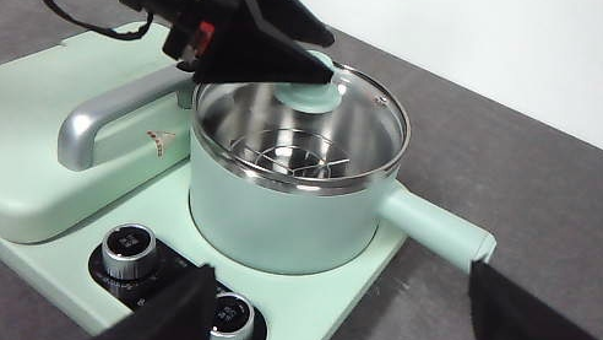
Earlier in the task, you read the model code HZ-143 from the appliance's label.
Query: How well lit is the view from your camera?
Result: Brightly and clearly lit
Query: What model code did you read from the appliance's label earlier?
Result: The model code I read was HZ-143.
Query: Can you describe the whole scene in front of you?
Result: A pale green cooking appliance with control knobs stands on a tabletop, with a matching pot on it. The pot has a clear lid and a wire rack inside, and a black robot gripper is at the lid's knob. Beside the pot is a pale green section with a silver handle.
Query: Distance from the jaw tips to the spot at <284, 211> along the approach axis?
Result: About 21.2 centimetres.
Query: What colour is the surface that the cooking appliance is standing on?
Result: Dark grey
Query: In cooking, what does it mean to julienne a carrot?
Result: Cut it into thin matchsticks
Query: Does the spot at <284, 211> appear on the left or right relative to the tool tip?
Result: Left.
